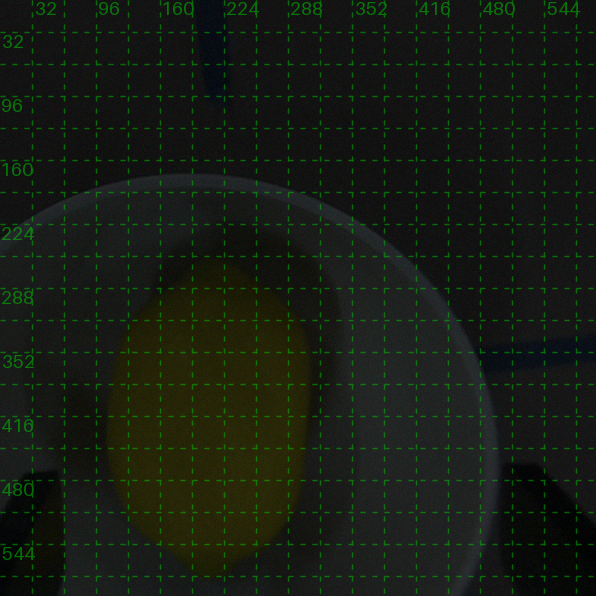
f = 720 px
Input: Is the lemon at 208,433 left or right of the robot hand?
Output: Left
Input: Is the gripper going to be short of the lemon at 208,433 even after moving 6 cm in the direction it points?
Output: No
